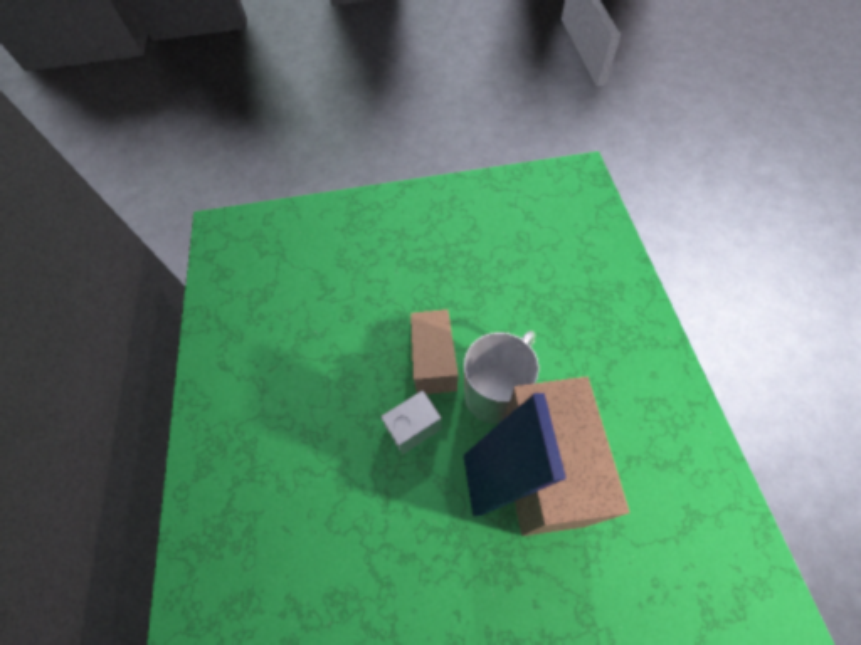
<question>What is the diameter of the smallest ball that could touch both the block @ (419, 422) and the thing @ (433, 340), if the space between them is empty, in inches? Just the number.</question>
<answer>0.5</answer>
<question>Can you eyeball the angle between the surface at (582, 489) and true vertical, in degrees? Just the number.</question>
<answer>90</answer>
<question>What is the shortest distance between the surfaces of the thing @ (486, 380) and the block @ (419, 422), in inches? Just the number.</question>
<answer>1.7</answer>
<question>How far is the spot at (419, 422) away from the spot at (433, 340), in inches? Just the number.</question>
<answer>5.1</answer>
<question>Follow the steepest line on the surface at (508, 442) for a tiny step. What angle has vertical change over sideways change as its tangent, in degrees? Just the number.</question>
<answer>75</answer>
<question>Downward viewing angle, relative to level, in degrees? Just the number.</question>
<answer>62</answer>
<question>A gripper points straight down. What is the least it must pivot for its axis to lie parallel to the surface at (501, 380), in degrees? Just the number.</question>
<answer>89</answer>
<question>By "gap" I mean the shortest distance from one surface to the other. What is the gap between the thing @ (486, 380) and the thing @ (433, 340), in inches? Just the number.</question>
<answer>0.3</answer>
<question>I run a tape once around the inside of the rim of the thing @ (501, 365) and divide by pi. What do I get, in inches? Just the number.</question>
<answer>3.4</answer>
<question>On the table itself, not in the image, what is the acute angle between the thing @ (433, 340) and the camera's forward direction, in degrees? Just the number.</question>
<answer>0</answer>
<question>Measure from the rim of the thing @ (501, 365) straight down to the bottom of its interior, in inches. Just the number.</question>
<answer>4.0</answer>
